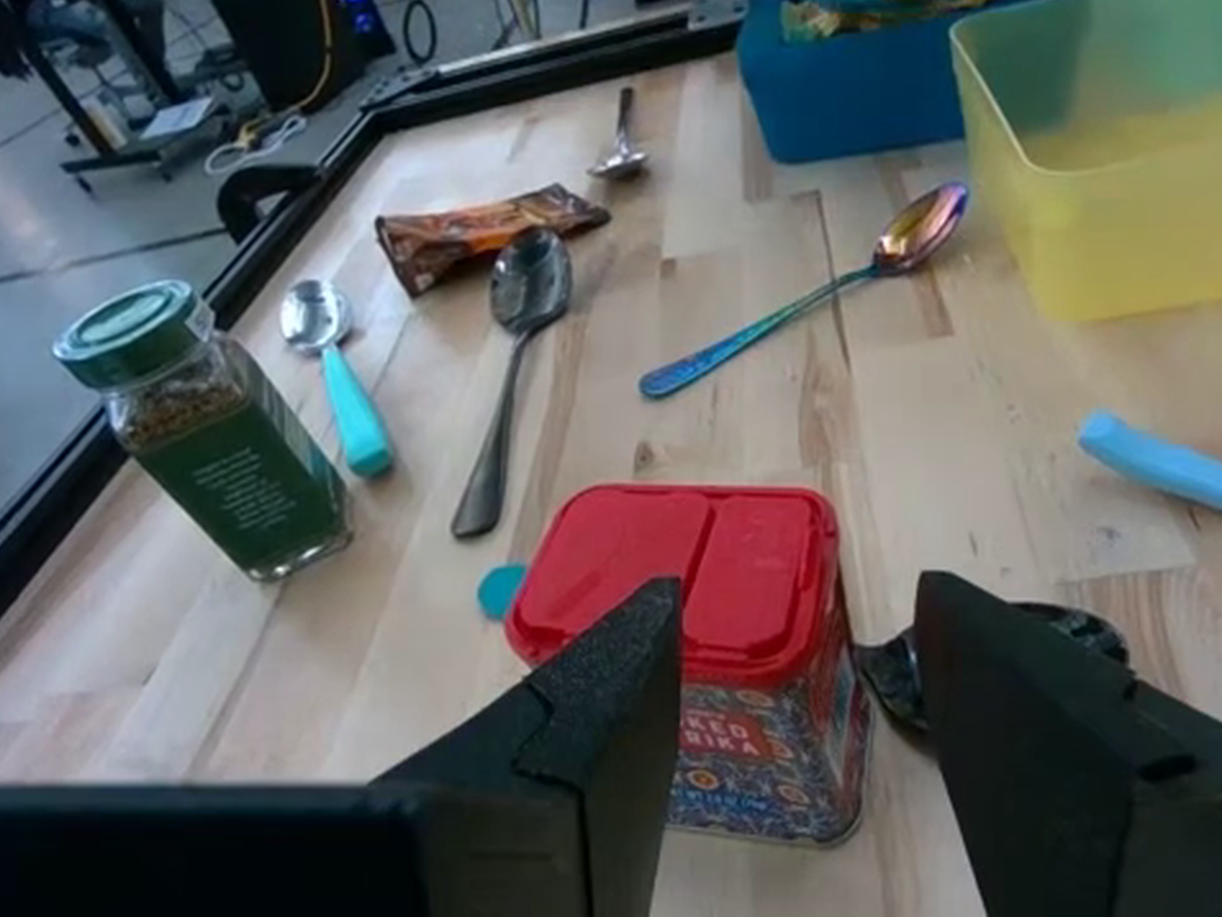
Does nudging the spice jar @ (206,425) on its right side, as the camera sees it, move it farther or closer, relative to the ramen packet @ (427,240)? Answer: Farther
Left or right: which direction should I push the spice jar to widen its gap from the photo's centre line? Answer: Left
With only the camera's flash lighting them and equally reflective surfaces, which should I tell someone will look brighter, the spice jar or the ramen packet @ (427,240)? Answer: The spice jar
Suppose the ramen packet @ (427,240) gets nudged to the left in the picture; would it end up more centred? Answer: No
